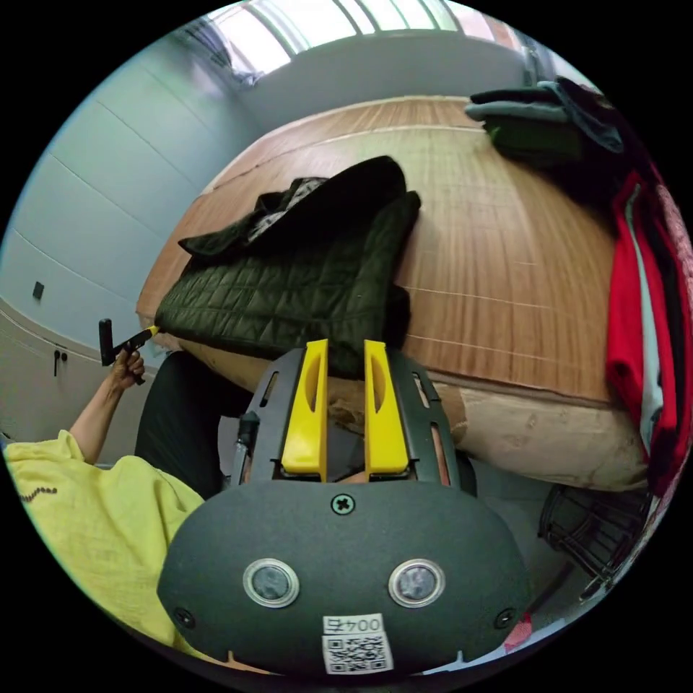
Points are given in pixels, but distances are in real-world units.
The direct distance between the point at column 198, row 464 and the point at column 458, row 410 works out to 23.7 inches.
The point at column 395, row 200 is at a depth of 11.3 inches.
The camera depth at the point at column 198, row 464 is 15.3 inches.
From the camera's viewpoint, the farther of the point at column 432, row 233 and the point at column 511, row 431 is the point at column 432, row 233.
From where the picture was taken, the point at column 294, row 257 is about 13.2 inches away.
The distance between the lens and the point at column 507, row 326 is 9.0 inches.
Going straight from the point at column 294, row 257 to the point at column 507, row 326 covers 14.5 inches.
